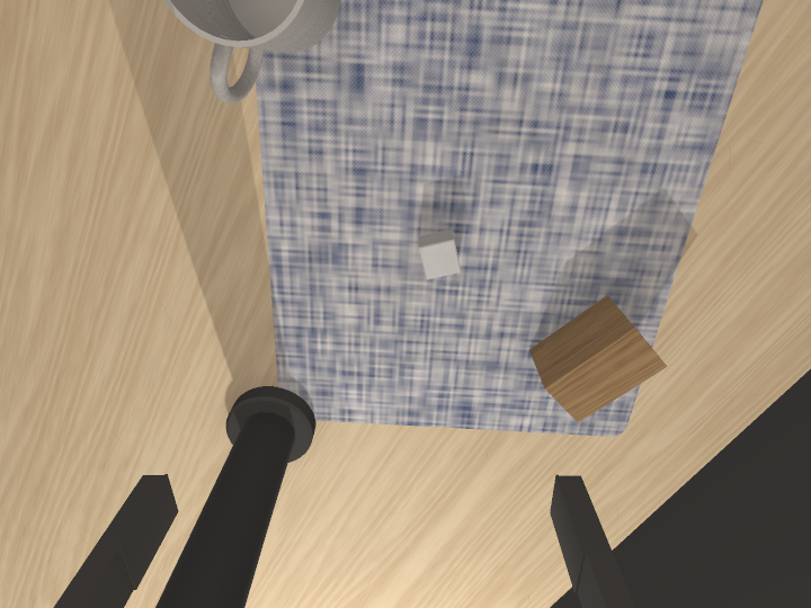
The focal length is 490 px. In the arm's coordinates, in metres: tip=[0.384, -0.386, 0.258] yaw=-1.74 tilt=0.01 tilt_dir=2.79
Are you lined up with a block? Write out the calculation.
Block: at (438, 255)
Going straight down, the gripper lands at: (398, 200)
Offset right in the picture ≈ 0.033 m
Offset up in the picture ≈ -0.039 m
Picture right, in the arm's axes = (cos(yaw), sin(yaw)) = (cos(-1.74), sin(-1.74)) = (-0.168, -0.986)
Picture up, in the arm's axes = (-sin(yaw), cos(yaw)) = (0.986, -0.168)
Move = offset right × picture right + offset up × picture up = 0.033 × (-0.168, -0.986) + (-0.039) × (0.986, -0.168) = (-0.044, -0.026) m
Goal = tip + move = (0.384, -0.386) + (-0.044, -0.026) = (0.340, -0.412) m
Length of the move = √((-0.044)² + (-0.026)²) = 0.051 m
Lined up (within 0.02 m)? 0.051 ≥ 0.02, so no
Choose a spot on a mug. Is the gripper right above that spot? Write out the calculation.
Mug: at (252, 25)
Going straight down, the gripper lands at: (398, 200)
Offset right in the picture ≈ -0.104 m
Offset up in the picture ≈ 0.130 m
Picture right, in the arm's axes = (cos(yaw), sin(yaw)) = (cos(-1.74), sin(-1.74)) = (-0.168, -0.986)
Picture up, in the arm's axes = (-sin(yaw), cos(yaw)) = (0.986, -0.168)
Move = offset right × picture right + offset up × picture up = -0.104 × (-0.168, -0.986) + 0.130 × (0.986, -0.168) = (0.146, 0.081) m
Goal = tip + move = (0.384, -0.386) + (0.146, 0.081) = (0.530, -0.305) m
Length of the move = √(0.146² + 0.081²) = 0.167 m
Lined up (within 0.02 m)? 0.167 ≥ 0.02, so no
